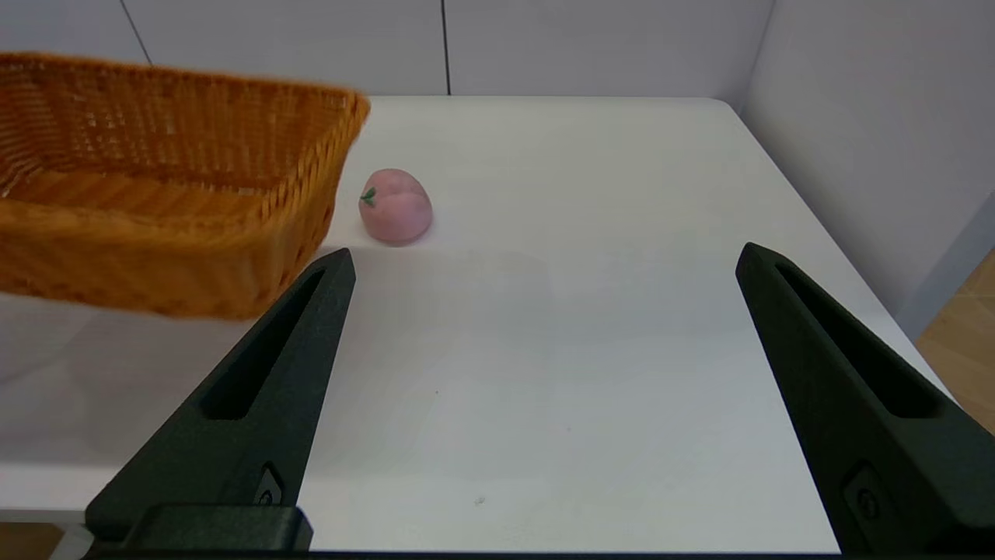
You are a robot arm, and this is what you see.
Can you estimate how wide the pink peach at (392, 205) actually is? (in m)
0.060 meters
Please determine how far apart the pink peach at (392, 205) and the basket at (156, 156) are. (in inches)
7.5 inches
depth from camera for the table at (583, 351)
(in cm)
33.1 centimeters
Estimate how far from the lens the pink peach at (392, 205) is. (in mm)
403 millimeters
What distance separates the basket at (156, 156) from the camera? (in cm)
39.5 centimeters
